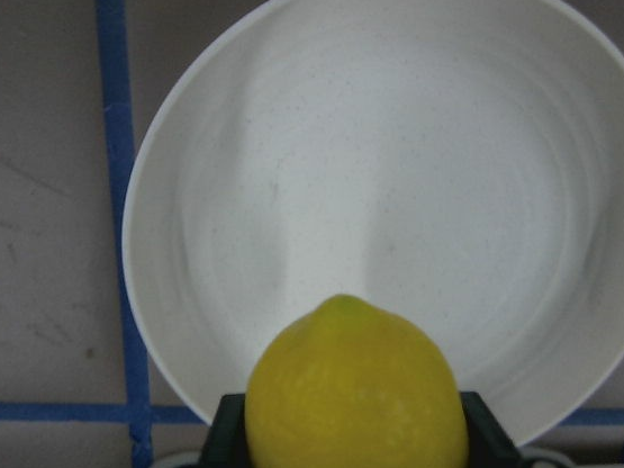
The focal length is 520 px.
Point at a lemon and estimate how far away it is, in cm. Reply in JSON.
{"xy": [354, 411], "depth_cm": 11.8}
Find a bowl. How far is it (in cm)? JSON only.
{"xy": [422, 140], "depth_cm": 19.8}
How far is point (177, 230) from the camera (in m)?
0.196
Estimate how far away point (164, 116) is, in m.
0.166
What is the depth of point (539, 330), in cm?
22.0
